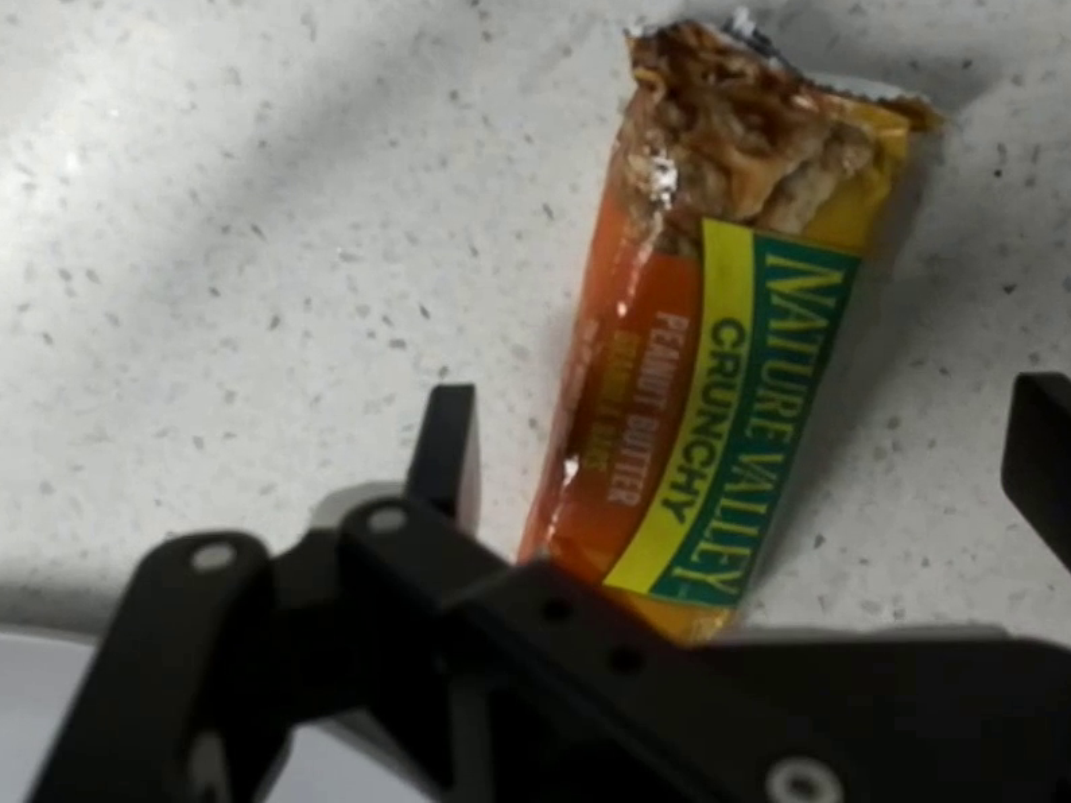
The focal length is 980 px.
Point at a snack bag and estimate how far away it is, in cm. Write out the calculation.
Pixel: (756, 161)
Edges: (585, 274), (823, 372)
Apparent size = √((823 - 585)² + (372 - 274)²) = 257 px
Actual size ≈ 4.1 cm
Distance = focal length × actual size / apparent size = 980 × 4.1 / 257 = 15.6 cm
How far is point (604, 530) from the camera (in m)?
0.17
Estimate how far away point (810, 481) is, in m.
0.19
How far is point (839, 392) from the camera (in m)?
0.18
